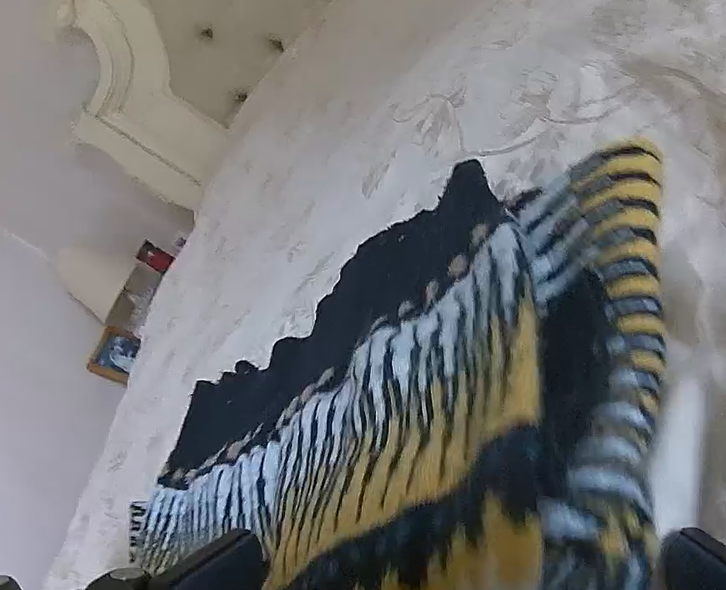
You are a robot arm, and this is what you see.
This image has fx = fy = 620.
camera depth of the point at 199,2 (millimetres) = 1214
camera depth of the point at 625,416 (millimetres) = 127
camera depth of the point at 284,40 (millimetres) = 1251
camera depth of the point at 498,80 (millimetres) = 345
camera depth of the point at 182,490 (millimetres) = 373
